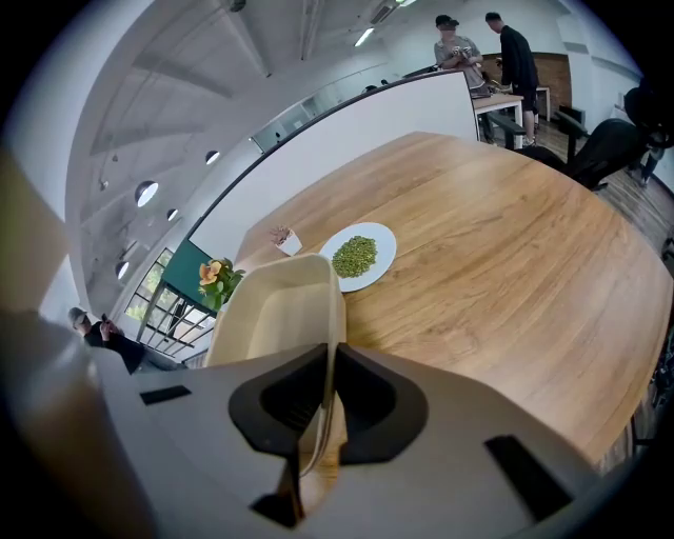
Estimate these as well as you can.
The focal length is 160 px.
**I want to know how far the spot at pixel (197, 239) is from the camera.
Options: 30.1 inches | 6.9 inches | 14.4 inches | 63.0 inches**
30.1 inches

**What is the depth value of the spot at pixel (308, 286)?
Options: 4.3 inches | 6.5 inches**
6.5 inches

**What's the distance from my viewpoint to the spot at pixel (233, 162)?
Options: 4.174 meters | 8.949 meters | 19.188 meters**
4.174 meters

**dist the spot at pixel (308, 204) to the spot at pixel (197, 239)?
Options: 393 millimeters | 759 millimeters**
759 millimeters

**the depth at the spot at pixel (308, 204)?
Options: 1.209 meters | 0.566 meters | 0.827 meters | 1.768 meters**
0.566 meters

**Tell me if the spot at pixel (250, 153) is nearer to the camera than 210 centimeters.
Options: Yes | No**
No

